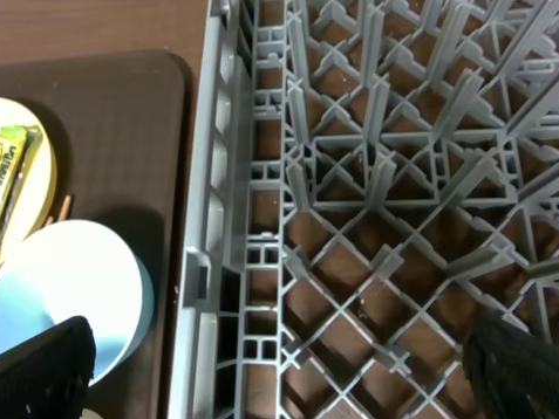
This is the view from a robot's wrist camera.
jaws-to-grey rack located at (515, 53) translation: 175 mm right; 61 mm up; 227 mm forward
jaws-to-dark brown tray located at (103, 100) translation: 165 mm left; 15 mm up; 302 mm forward
